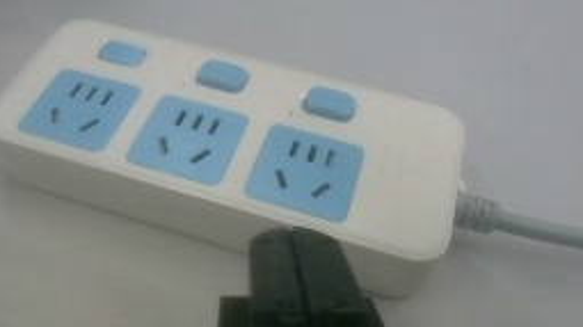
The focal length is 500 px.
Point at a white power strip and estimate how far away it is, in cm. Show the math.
Location: (220, 145)
Edges: (17, 79), (454, 214)
Span in the image = sqrt((454 - 17)^2 + (214 - 79)^2) = 457 px
True span ≈ 16.3 cm
Depth = focal length * true span / span in the image = 500 * 16.3 / 457 = 17.8 cm
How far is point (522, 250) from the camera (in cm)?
18.7
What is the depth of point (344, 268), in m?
0.093
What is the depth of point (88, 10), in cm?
25.0
